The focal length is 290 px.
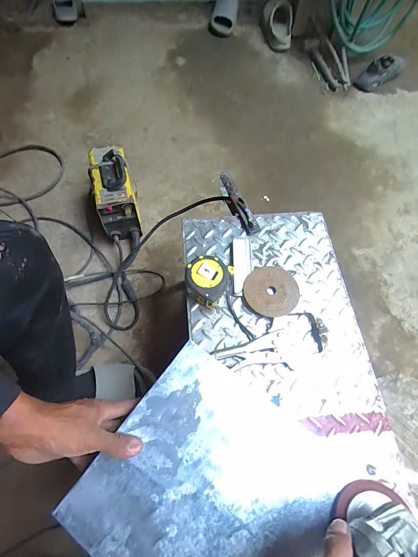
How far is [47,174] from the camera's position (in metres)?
1.055

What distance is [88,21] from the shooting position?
4.297 feet

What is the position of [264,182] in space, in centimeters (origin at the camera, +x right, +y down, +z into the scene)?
(20.7, -35.6, 107.3)

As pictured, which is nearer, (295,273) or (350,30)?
(295,273)

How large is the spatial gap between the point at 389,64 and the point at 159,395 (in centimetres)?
173.7

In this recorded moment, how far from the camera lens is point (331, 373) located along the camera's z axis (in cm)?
47.5

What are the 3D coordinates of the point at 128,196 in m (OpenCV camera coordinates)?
(-0.217, -0.221, 0.786)

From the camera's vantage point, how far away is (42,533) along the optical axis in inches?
24.33

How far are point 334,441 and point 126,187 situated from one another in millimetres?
724

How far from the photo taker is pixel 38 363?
49.4cm

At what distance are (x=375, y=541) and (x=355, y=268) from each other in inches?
30.32

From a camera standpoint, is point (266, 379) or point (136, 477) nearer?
point (136, 477)

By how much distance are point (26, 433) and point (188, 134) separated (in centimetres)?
114.3

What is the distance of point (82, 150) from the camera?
1.026 m

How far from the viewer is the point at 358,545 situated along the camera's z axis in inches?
10.62

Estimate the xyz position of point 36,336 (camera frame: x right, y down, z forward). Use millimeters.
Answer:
(-261, 88, 438)

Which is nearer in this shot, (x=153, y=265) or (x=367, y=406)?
(x=367, y=406)

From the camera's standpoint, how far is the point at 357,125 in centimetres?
122.0

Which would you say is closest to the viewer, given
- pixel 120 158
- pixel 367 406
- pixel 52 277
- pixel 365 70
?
pixel 52 277

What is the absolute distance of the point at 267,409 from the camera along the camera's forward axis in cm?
45.0

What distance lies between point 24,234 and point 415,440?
36.44 inches

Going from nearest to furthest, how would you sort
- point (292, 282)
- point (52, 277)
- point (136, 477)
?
1. point (136, 477)
2. point (52, 277)
3. point (292, 282)

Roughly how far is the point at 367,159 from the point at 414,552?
1.195 m
